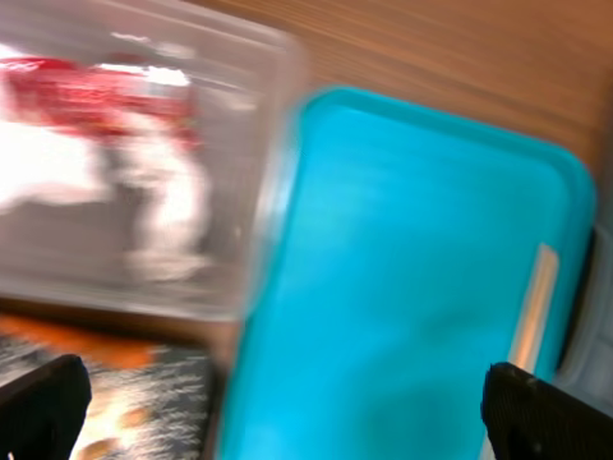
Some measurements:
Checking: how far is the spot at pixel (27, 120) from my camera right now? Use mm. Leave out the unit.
296

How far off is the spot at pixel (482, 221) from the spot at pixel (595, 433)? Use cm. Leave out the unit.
36.6

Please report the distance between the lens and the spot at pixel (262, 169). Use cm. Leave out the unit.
35.6

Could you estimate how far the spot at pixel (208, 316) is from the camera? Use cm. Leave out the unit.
35.5

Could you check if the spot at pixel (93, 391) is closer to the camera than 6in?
no

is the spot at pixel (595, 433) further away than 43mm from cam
yes

